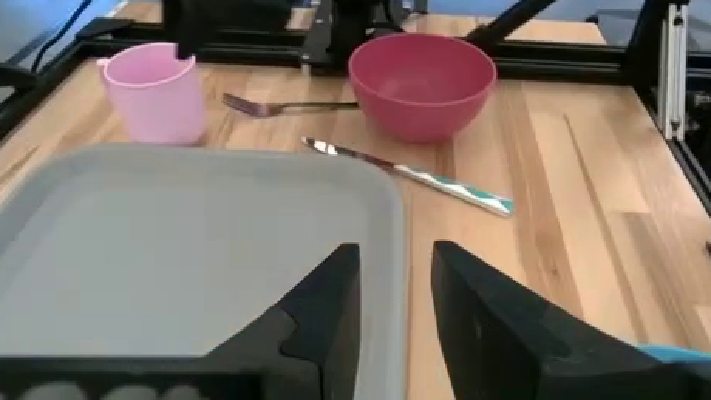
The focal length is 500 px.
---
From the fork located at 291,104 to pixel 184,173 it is 6.4 inches.
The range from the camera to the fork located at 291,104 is 23.5 inches.
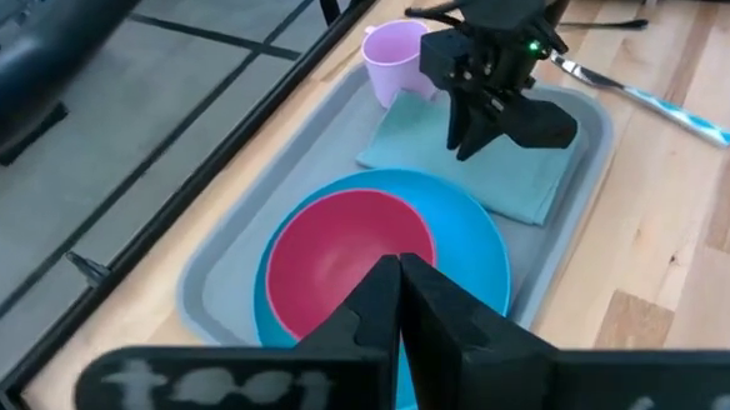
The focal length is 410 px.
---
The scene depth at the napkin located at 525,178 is 17.4 inches.
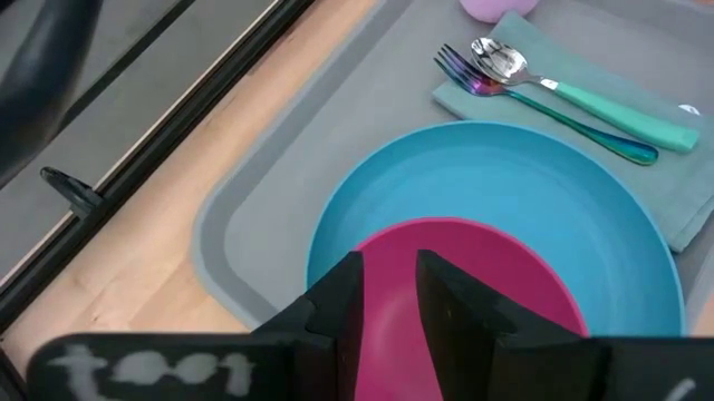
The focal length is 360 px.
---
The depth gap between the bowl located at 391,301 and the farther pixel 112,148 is 47.0 inches.
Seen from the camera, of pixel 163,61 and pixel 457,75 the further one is pixel 163,61.
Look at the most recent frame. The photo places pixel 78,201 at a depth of 13.3 inches.
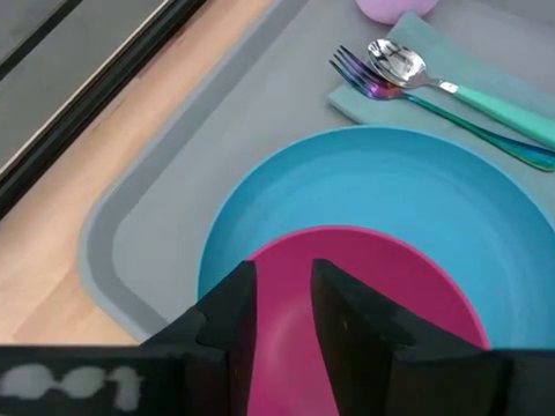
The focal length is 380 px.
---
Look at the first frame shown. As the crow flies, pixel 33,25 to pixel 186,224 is 116.3 inches.
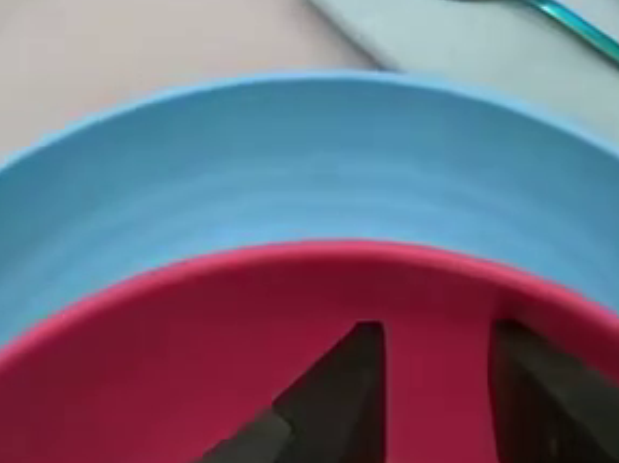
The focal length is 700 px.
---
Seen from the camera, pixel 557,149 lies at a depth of 6.4 inches.
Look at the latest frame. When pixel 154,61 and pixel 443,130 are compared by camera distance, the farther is pixel 154,61.
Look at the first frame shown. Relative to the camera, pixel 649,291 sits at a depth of 15.9 inches.
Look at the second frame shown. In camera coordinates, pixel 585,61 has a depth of 20.7 inches.
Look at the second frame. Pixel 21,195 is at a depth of 84.7 inches.
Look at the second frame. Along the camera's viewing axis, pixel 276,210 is 20.1 inches out.
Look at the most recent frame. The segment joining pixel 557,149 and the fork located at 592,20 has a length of 2.4 inches.
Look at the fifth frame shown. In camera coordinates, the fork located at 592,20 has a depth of 7.9 inches.
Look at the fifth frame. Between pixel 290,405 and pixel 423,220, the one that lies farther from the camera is pixel 423,220.
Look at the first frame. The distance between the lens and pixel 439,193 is 19.2 inches.
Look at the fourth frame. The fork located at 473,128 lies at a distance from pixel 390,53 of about 4.0 inches.
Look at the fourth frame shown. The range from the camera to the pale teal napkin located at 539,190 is 11.9 inches.
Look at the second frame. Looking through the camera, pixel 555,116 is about 13.4 inches away.
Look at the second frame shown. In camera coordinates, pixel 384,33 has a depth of 20.5 inches.
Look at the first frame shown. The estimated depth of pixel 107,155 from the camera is 19.7 inches.
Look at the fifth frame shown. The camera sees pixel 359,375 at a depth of 3.3 inches.
